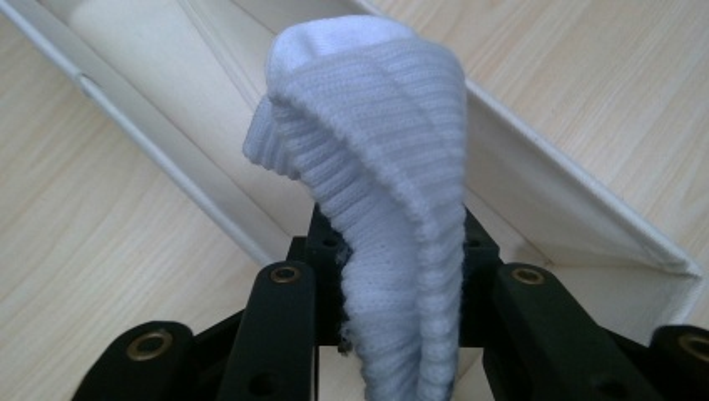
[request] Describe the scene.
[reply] A black robotic gripper holds a bunched-up white ribbed sock. Behind it is an open, off-white box with straight sides. The box rests on a light wood-grain surface.
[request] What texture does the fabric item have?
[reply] It has a ribbed knit texture.
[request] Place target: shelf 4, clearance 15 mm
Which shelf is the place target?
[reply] The place target is shelf 4.
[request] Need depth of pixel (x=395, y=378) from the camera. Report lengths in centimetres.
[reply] 7.7 centimeters.
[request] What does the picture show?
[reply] A black gripper is holding a white sock above an open off-white box on a pale wooden surface.
